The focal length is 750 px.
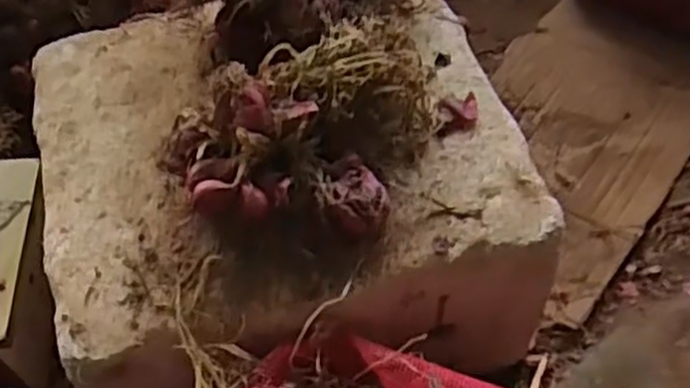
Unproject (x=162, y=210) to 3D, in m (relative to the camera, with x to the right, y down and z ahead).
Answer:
(-0.165, 0.015, 0.663)

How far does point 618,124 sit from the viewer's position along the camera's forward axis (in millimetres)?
1107

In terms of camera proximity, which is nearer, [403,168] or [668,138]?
[403,168]

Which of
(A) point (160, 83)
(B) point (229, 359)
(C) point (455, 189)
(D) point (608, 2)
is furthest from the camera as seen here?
(D) point (608, 2)

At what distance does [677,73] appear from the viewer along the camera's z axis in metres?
1.173

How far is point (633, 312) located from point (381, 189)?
0.481 meters

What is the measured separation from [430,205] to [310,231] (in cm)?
11.8

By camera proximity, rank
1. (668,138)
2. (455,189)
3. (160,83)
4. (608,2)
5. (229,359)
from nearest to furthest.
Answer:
(229,359) → (455,189) → (160,83) → (668,138) → (608,2)

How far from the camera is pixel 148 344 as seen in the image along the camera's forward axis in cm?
60.1

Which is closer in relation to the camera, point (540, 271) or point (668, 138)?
point (540, 271)

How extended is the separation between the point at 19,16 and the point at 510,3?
0.800 metres

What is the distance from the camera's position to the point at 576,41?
1228 mm

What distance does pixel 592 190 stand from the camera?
1.041 meters

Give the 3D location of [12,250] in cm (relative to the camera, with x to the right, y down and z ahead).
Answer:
(-36.1, 6.2, 78.9)

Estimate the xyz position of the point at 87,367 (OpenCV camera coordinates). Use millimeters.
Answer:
(-212, 143, 600)

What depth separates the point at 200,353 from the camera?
0.569 m

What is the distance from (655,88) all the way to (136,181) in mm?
824

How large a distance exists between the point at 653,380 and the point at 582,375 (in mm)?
77

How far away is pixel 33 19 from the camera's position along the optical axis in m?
0.999

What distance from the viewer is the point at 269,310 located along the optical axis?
612 millimetres

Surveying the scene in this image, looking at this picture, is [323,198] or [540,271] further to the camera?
[540,271]

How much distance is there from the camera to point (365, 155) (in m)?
0.654

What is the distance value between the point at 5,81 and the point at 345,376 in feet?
2.153
